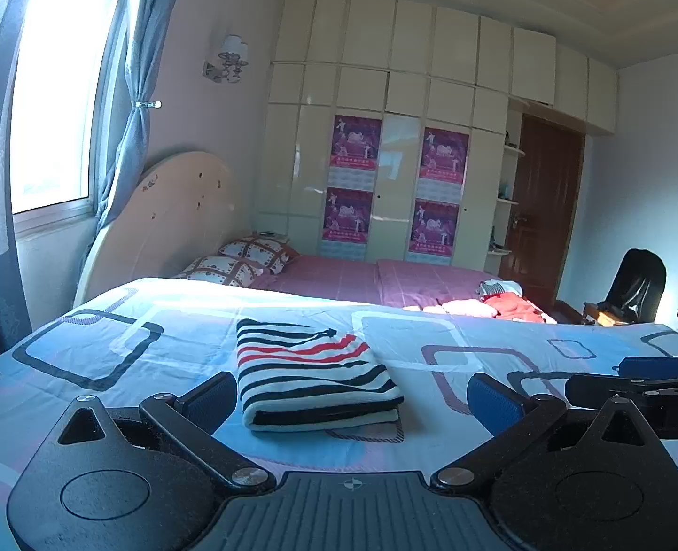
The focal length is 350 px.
Question: Tell me: the surface at (307, 180) or the surface at (326, 394), which is nearer the camera? Format: JSON
Answer: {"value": "surface at (326, 394)"}

Question: Please report the distance between the lens and the surface at (599, 93). Answer in metres. Format: JSON
Answer: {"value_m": 2.4}

Question: Quick one: depth of the surface at (371, 194), in metres? Format: JSON
Answer: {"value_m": 2.9}

